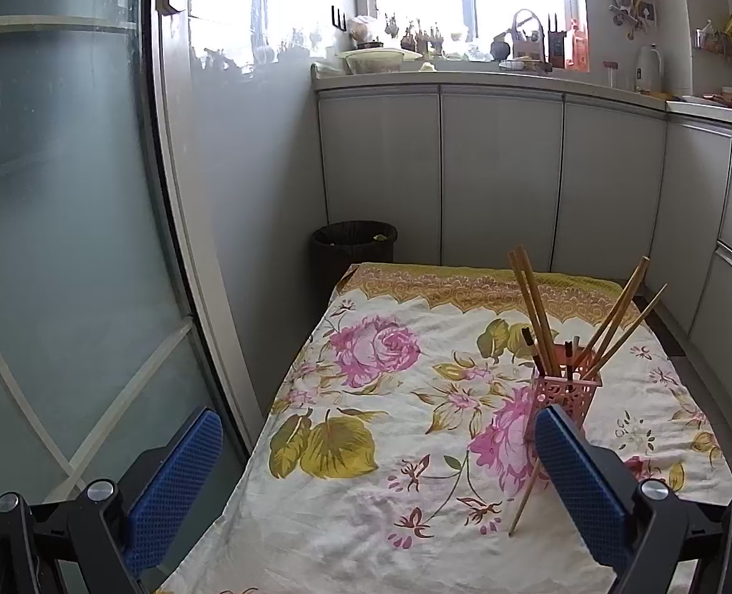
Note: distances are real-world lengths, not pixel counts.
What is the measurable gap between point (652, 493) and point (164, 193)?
1.513 feet

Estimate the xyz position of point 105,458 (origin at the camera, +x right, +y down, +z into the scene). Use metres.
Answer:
(-0.249, 0.151, 0.280)

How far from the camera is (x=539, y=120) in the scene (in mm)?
1034

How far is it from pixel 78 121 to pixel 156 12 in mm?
163

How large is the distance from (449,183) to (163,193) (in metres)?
0.99

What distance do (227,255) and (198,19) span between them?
0.47 metres

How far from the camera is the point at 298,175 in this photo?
41.65 inches

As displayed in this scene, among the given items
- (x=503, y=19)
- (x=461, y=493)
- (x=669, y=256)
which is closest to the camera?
(x=461, y=493)

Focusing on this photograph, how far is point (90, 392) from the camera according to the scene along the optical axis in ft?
0.94

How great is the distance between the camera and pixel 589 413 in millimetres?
430

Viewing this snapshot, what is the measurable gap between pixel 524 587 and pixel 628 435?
0.818 ft

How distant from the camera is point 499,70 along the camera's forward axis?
1.36 m

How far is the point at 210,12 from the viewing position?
54.2 centimetres

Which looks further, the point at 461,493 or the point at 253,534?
the point at 461,493

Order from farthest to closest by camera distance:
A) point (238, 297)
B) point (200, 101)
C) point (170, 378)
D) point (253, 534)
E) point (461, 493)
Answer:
1. point (238, 297)
2. point (200, 101)
3. point (170, 378)
4. point (461, 493)
5. point (253, 534)

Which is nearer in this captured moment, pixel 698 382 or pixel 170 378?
pixel 170 378

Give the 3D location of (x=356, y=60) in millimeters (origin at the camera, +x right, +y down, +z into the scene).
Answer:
(-43, -879, 1238)

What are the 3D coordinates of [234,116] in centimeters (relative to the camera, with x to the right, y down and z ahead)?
(-27.5, -37.4, 70.5)

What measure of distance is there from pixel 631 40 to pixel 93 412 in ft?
7.04

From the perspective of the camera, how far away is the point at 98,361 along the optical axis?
0.987 ft

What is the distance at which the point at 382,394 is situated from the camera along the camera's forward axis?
19.99 inches

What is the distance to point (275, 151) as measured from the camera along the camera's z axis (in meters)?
0.91

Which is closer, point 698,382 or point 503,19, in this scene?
point 698,382
